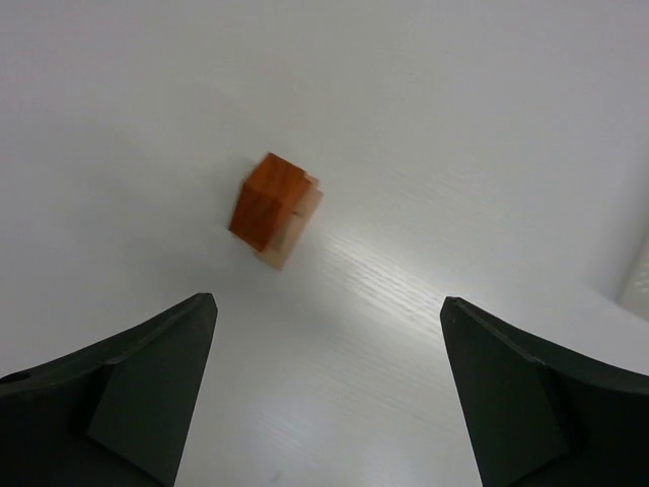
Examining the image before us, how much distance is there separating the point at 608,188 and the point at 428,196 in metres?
0.171

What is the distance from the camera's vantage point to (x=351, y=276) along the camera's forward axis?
347 millimetres

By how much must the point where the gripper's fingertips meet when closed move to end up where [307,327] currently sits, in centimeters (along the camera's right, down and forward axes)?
(-1.8, 4.6, 19.5)

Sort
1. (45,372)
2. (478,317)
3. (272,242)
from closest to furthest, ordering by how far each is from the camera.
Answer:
(45,372)
(478,317)
(272,242)

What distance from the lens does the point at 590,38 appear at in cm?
36.6

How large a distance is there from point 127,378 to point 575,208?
0.389m

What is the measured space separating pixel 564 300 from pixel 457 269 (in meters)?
0.103

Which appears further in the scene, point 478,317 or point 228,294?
point 228,294

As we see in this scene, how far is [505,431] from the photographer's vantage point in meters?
0.096

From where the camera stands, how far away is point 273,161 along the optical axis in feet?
0.901

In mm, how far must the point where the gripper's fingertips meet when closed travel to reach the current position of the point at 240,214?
142

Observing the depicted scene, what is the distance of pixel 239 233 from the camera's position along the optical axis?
272mm

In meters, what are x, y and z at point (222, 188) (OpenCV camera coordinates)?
(-0.094, -0.052, 0.342)

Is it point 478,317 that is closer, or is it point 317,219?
point 478,317

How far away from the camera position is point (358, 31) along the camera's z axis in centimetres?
35.3

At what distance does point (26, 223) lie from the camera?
33.2 cm

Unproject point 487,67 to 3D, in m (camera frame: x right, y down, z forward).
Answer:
(0.141, -0.164, 0.359)

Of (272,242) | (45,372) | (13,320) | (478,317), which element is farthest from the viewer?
(13,320)

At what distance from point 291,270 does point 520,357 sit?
0.267m

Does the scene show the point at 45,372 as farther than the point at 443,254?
No

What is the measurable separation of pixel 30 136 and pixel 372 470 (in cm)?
40.8

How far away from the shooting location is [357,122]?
351mm

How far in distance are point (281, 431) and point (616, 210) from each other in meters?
0.361

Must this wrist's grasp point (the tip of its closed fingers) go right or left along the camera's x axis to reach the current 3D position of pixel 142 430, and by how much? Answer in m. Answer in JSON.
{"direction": "left", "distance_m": 0.042}

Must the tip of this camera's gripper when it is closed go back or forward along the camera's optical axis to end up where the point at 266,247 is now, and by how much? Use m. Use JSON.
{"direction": "forward", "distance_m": 0.124}

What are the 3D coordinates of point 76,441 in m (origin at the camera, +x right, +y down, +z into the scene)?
(-0.046, 0.034, 0.070)

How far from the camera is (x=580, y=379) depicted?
0.071 meters
